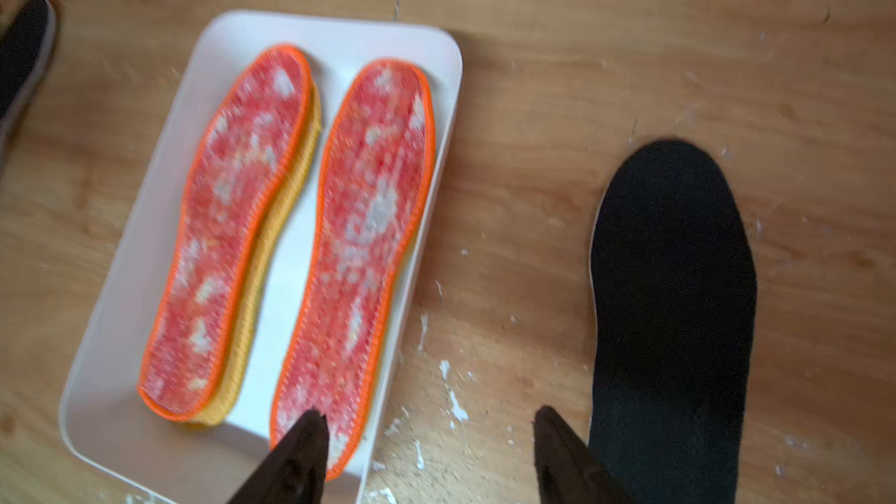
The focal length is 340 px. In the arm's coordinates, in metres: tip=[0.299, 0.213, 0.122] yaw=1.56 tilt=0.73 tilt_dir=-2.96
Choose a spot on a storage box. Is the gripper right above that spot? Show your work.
Storage box: pixel (110, 410)
Spot straight below the gripper: (461, 374)
Error right in the picture ≈ -0.217 m
Error up in the picture ≈ -0.023 m
Picture right, in the arm's axes = (cos(yaw), sin(yaw)) = (cos(1.56), sin(1.56)) = (0.011, 1.000)
Picture up, in the arm's axes = (-sin(yaw), cos(yaw)) = (-1.000, 0.011)
Move = error right × picture right + error up × picture up = -0.217 × (0.011, 1.000) + (-0.023) × (-1.000, 0.011) = (0.021, -0.217) m
Goal = tip + move = (0.299, 0.213) + (0.021, -0.217) = (0.320, -0.004) m
Distance to move = √(0.021² + (-0.217)²) = 0.218 m
Lined up (within 0.02 m)? 0.218 ≥ 0.02, so no
